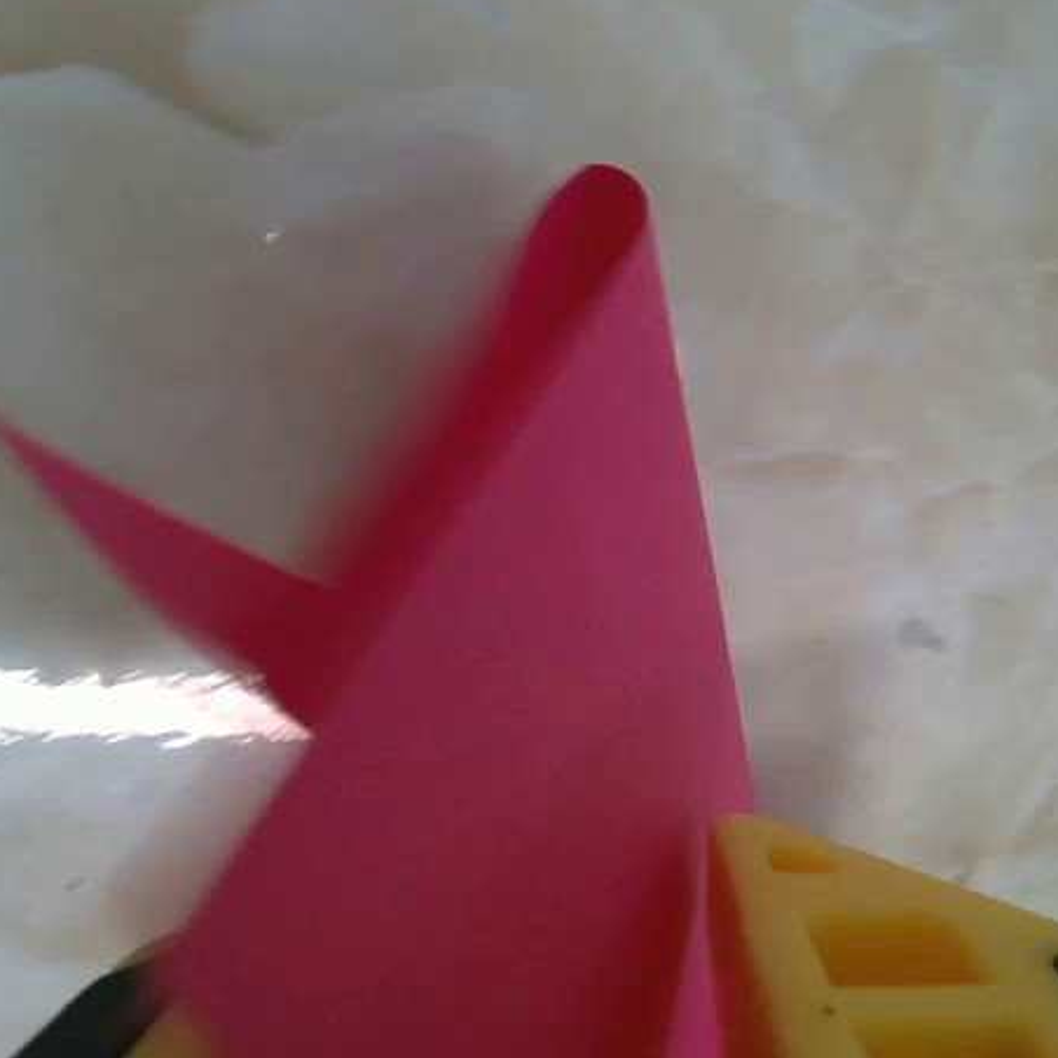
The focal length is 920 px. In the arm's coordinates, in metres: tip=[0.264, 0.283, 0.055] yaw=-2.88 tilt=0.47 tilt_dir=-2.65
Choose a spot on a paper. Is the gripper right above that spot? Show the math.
Paper: pixel (469, 878)
Spot straight below the gripper: (625, 850)
Error right in the image ≈ -0.018 m
Error up in the image ≈ 0.009 m, ignoring height (the point only appears below the landing spot because of the viewpoint)
Image right, in the arm's axes = (cos(yaw), sin(yaw)) = (cos(-2.88), sin(-2.88)) = (-0.966, -0.259)
Image up, in the arm's axes = (-sin(yaw), cos(yaw)) = (0.259, -0.966)
Move = error right × image right + error up × image up = -0.018 × (-0.966, -0.259) + 0.009 × (0.259, -0.966) = (0.020, -0.004) m
New position = tip + move = (0.264, 0.283) + (0.020, -0.004) = (0.284, 0.279) m
Distance to move = √(0.020² + (-0.004)²) = 0.02040 m
Lined up (within 0.02 m)? 0.02040 ≥ 0.02, so no
